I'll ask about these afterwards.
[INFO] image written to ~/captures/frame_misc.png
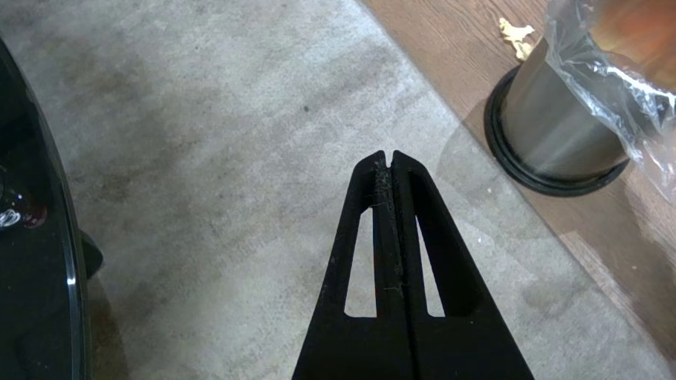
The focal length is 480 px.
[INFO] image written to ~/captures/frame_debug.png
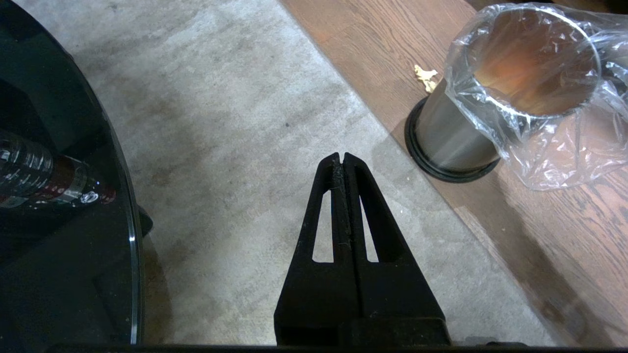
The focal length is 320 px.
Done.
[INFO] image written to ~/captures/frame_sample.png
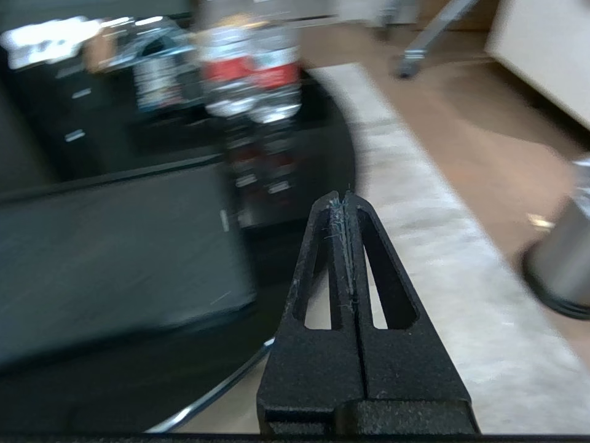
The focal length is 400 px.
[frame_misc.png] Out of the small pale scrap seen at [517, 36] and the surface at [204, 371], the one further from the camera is the small pale scrap seen at [517, 36].
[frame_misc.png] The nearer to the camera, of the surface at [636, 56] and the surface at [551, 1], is the surface at [551, 1].
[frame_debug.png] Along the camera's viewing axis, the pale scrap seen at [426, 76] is 0.829 meters out.
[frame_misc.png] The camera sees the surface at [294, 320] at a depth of 0.704 meters.
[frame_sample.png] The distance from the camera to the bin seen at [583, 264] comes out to 0.822 meters.
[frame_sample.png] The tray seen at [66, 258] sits 0.429 meters from the camera.
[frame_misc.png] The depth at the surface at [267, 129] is 0.792 meters.
